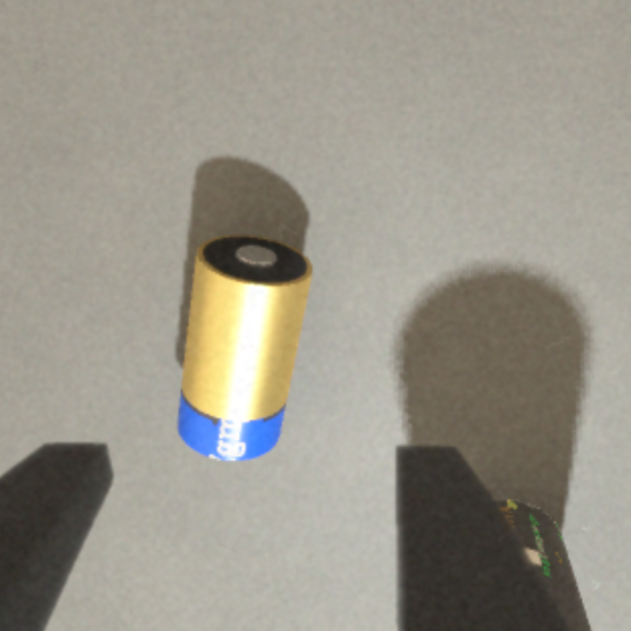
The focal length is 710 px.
<question>Which direction along the image's vertical axis must the gripper shift to point at pixel x=258, y=597? Tell me briefly.</question>
<answer>Down, toward pixel x=258, y=597.</answer>
<question>After a 4.5 centimetres push forward along its pointing axis, is the end effector still shy of the battery?</question>
<answer>yep</answer>
<question>How far away from the viewer does pixel x=258, y=597 sit? Tell me briefly.</question>
<answer>Close to 28.9 centimetres.</answer>
<question>Looking at the image, is the battery situated on the gripper's left or right? Answer in a sentence.</question>
<answer>For the battery, it's left.</answer>
